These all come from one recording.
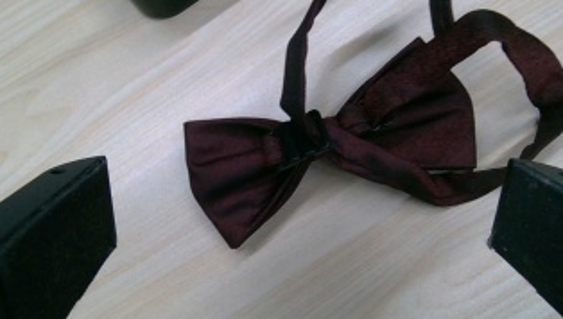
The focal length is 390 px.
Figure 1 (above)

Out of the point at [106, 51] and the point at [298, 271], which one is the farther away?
the point at [106, 51]
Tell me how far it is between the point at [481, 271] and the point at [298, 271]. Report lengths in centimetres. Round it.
7 cm
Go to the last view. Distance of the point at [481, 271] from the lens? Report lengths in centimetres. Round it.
15 cm
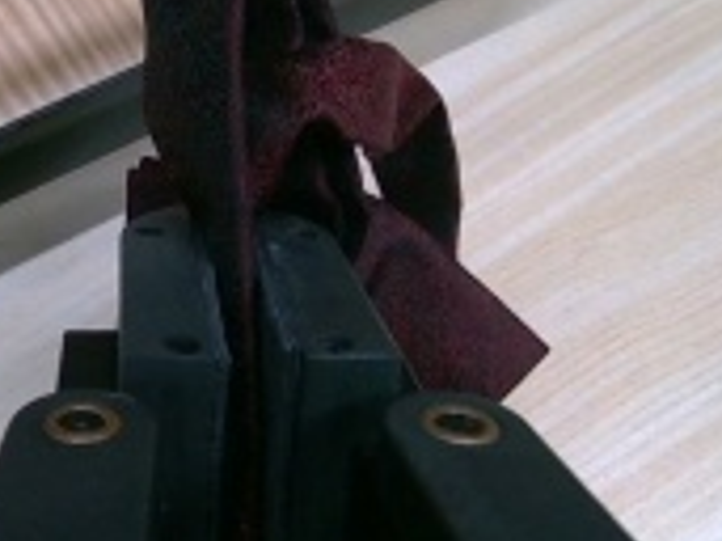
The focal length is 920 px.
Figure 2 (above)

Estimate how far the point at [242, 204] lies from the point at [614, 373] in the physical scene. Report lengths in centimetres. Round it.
14 cm
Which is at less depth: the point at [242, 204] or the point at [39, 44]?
the point at [242, 204]
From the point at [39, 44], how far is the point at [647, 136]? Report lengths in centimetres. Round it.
15 cm
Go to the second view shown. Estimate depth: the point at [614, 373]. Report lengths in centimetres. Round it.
21 cm
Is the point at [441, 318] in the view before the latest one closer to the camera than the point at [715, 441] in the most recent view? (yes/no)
yes
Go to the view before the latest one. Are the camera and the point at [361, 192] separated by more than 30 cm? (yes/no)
no
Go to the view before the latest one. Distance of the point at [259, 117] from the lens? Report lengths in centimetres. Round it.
17 cm
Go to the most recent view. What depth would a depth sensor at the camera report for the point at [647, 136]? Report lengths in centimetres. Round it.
24 cm
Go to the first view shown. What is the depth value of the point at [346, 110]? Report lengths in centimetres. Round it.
16 cm
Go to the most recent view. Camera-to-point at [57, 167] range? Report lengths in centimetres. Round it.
18 cm
